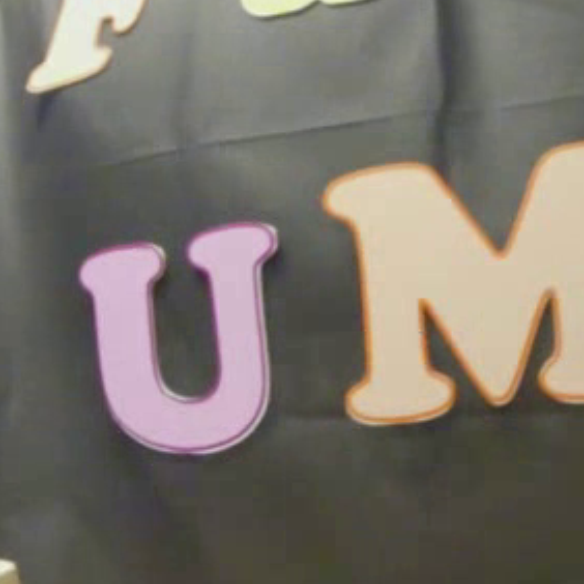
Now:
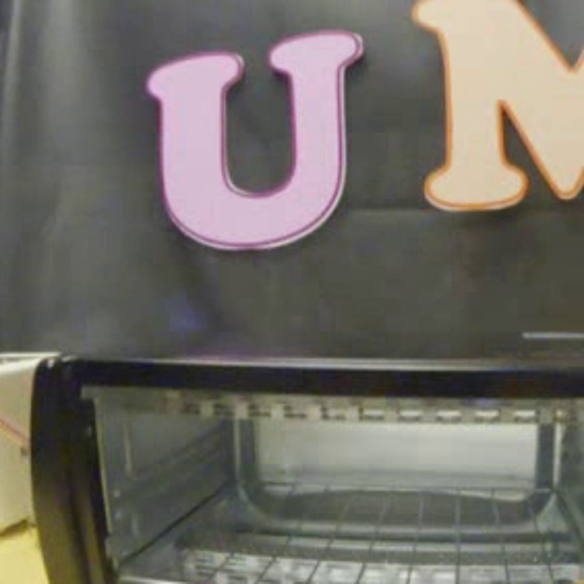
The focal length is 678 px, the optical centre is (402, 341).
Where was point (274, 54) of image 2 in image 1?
[192, 249]
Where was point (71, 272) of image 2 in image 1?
[26, 461]
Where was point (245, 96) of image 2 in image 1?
[169, 293]
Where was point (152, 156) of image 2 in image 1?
[90, 352]
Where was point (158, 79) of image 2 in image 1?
[88, 271]
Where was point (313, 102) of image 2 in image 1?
[233, 304]
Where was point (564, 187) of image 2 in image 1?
[496, 392]
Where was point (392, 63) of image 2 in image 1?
[311, 253]
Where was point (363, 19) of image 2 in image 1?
[282, 200]
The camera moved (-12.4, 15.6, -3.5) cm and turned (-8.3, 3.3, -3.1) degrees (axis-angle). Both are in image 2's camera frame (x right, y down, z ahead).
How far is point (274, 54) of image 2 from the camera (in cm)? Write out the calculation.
Same point in image 1: (192, 249)
Lens distortion: too large to triangulate
Depth by eye ≈ 78.0 cm
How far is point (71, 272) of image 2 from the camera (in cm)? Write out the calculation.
Same point in image 1: (26, 461)
Lens distortion: too large to triangulate
Depth by eye ≈ 85.7 cm
